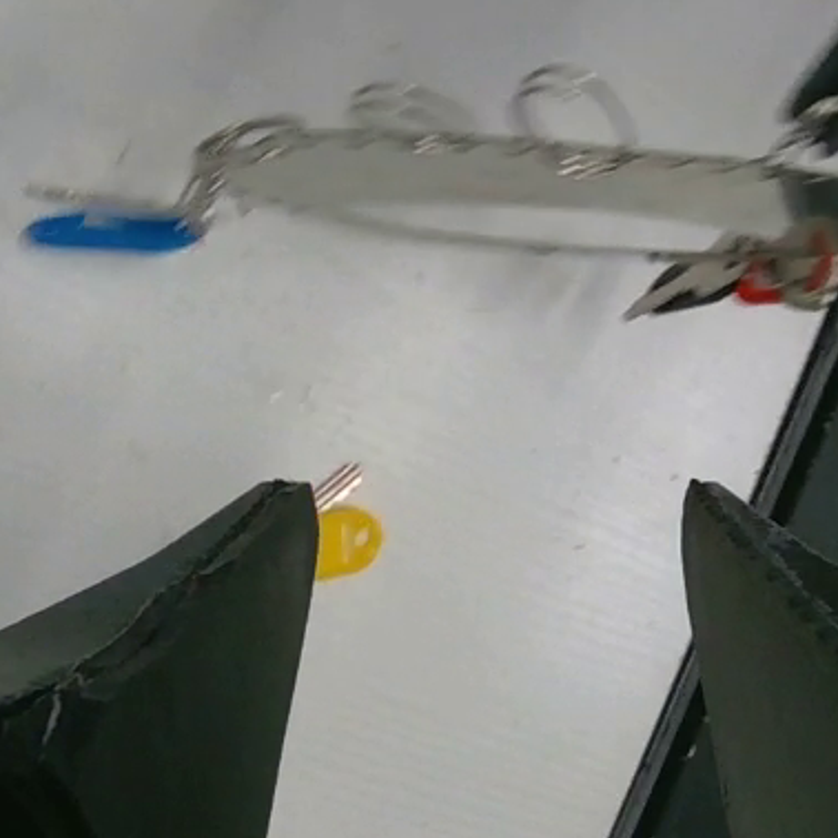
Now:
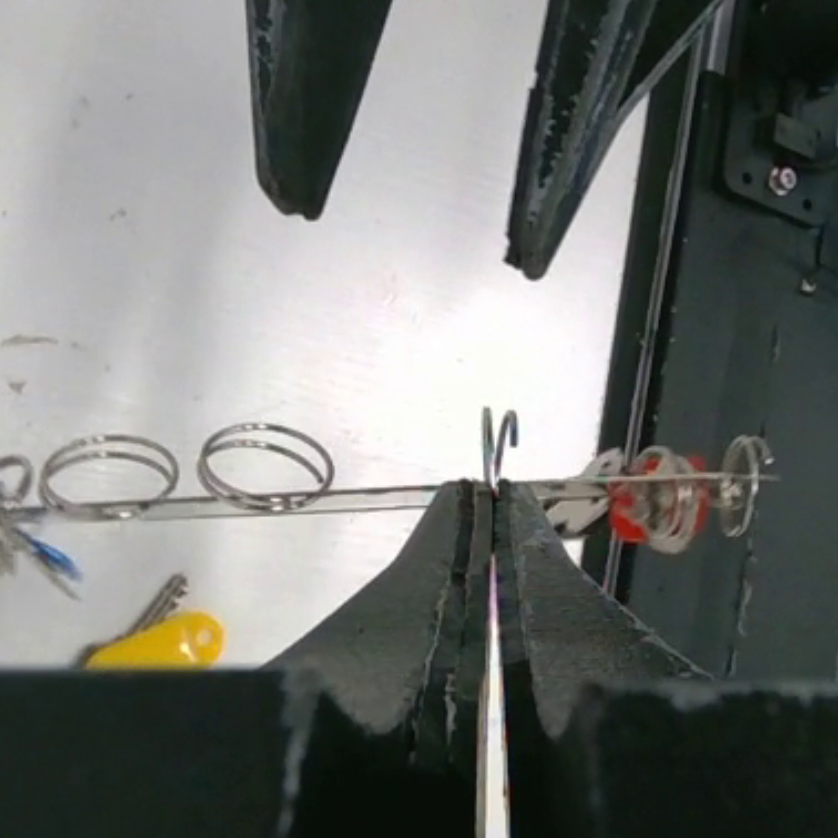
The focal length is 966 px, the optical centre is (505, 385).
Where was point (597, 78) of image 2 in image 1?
moved
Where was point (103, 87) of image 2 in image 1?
out of view
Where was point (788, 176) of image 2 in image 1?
out of view
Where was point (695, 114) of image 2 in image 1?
out of view
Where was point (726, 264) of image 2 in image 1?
out of view
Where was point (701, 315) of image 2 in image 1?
out of view
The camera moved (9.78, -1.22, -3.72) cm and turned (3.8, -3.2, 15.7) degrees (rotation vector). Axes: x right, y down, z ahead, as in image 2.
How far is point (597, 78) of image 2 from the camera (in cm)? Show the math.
Match in image 1: it moved, so can't triangulate
Depth by eye ≈ 12.1 cm
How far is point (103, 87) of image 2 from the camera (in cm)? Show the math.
Match in image 1: out of view, so can't triangulate
Depth by eye ≈ 35.5 cm
